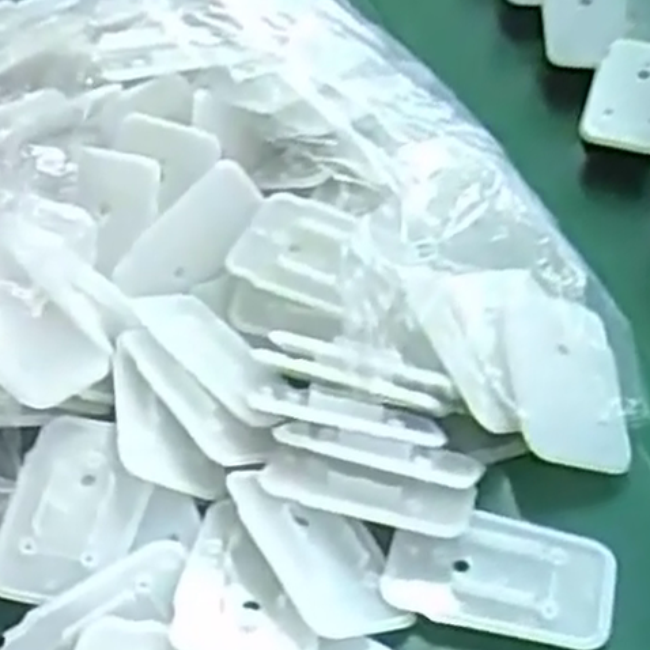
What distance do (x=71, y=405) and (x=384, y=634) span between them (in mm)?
136

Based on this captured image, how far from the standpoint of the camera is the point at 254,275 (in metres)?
0.387

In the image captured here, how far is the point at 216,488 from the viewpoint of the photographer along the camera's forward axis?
13.49 inches

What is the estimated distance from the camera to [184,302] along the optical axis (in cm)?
38.3

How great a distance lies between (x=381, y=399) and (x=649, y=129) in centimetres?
21.3

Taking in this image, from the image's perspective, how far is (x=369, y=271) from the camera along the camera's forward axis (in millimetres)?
342

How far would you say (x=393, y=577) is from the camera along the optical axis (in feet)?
1.055

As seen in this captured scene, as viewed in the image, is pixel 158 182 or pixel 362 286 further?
pixel 158 182

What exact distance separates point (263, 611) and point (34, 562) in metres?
0.078

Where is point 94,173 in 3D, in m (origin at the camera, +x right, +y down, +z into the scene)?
(-0.090, -0.059, 0.394)

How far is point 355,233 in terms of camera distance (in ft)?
1.232

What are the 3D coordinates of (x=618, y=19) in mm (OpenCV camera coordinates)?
(152, -158, 541)

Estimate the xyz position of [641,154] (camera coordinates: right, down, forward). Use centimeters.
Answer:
(14.3, -7.7, 46.9)

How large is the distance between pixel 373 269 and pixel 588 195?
0.194 metres

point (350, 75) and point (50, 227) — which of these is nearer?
point (50, 227)

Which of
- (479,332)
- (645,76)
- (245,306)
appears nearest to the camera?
(479,332)

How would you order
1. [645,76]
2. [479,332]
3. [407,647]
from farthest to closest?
[645,76]
[479,332]
[407,647]

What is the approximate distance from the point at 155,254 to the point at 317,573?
14.6 centimetres

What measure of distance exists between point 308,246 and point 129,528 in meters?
0.129

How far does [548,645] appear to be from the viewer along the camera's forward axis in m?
0.302

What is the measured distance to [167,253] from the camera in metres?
0.393

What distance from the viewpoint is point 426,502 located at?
32.3 cm

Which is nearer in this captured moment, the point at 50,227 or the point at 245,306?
the point at 50,227
